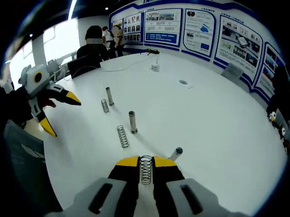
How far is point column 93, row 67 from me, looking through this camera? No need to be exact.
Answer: 54 cm
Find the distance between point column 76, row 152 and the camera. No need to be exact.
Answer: 16 cm
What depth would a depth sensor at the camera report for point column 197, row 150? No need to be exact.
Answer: 18 cm
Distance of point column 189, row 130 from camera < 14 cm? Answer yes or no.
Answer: no
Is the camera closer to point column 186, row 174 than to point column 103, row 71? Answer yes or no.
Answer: yes
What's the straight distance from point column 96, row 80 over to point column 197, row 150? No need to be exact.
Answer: 49 cm
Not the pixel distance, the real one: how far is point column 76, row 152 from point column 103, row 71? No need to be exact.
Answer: 49 cm
